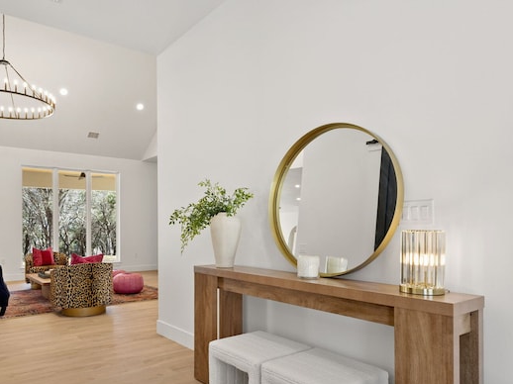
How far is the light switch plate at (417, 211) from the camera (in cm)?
197.8
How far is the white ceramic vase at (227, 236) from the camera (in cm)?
282.0
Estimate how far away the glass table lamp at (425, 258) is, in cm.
176.3
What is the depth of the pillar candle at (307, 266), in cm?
228.3
